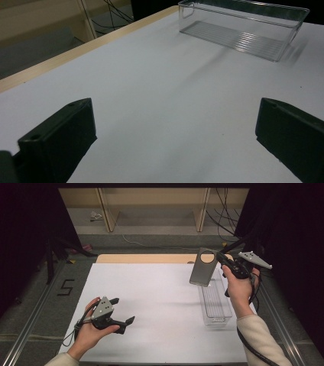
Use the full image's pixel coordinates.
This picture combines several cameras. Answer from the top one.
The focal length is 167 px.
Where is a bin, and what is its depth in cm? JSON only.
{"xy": [244, 26], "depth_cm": 35.7}
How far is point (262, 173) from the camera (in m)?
0.188
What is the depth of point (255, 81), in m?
0.303
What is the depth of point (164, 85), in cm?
30.6
